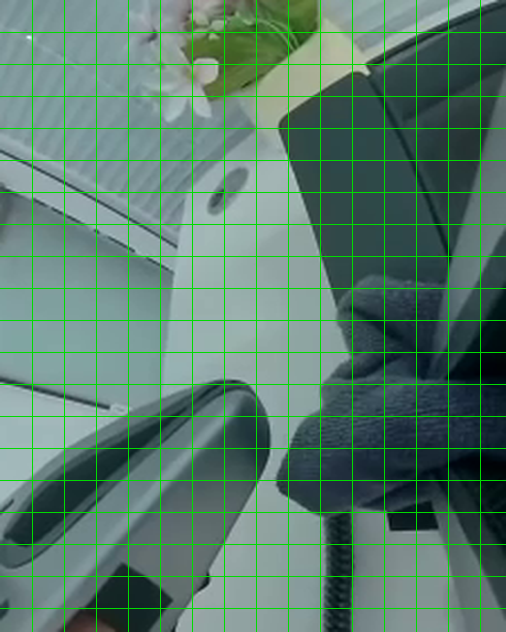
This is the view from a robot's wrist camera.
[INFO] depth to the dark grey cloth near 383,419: 0.090 metres
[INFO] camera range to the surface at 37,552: 0.064 metres
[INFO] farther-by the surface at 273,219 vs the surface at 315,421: 0.219 metres
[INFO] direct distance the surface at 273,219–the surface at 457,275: 0.251 metres
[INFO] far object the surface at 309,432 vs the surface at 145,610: the surface at 309,432
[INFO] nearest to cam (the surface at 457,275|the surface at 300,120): the surface at 457,275
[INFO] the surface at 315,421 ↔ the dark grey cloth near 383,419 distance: 0.021 metres
